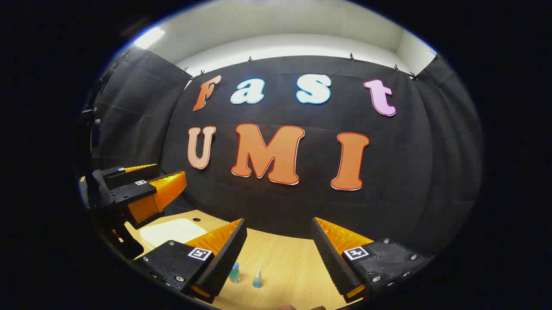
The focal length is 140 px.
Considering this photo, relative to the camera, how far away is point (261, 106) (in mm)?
679

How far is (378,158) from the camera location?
52.0 centimetres

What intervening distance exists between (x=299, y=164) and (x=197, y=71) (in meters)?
1.389

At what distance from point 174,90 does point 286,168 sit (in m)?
1.285

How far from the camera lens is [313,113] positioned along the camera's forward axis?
602 millimetres

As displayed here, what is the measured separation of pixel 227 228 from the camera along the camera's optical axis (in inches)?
4.60

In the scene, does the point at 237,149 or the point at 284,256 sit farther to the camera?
the point at 237,149

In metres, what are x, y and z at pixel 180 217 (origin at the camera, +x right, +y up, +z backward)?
(-0.617, -0.419, -0.642)

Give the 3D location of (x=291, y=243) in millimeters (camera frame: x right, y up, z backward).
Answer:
(70, -489, -586)

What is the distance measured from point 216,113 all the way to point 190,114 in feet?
0.946

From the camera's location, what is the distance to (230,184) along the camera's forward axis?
0.708 metres

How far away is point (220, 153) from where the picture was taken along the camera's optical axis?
723 millimetres

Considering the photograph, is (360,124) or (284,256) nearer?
(284,256)

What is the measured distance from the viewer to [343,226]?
56.3 centimetres

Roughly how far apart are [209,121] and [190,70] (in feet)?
3.064

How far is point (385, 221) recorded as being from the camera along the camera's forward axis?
19.27 inches

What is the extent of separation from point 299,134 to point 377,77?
2.101 feet

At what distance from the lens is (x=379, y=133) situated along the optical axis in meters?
0.516

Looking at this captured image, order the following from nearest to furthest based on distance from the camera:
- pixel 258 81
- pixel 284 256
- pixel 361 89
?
1. pixel 284 256
2. pixel 361 89
3. pixel 258 81

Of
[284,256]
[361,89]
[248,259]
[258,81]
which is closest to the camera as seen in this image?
[248,259]

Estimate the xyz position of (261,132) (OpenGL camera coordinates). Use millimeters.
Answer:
(-78, 149, -661)

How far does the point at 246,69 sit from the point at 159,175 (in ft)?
3.952
